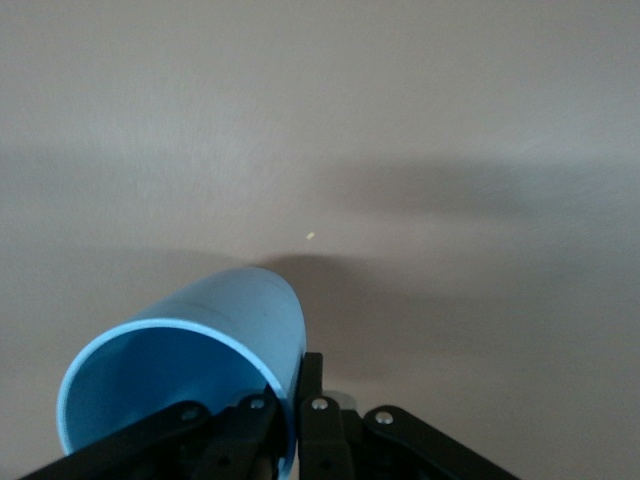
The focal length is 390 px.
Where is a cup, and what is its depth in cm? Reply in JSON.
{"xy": [191, 371], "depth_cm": 18.3}
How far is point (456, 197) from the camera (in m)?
0.230
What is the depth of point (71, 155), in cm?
23.7
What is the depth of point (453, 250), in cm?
23.6
